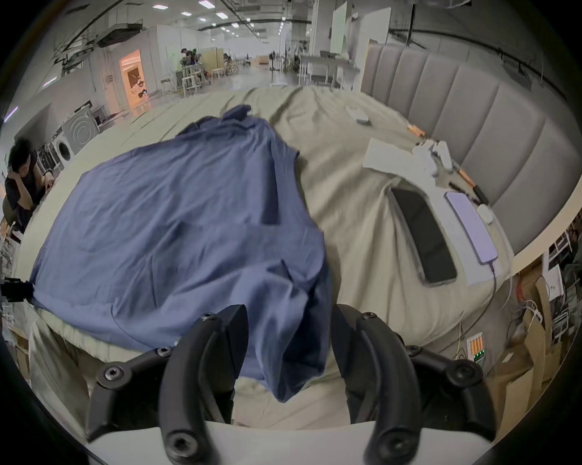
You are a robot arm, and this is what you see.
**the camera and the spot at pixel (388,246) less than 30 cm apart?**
yes

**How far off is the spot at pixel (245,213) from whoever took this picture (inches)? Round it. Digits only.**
8

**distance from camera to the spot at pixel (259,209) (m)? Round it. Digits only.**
0.21

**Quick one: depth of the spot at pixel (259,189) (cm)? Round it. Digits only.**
24

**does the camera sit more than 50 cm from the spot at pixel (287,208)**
no

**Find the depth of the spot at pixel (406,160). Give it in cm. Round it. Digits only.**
32

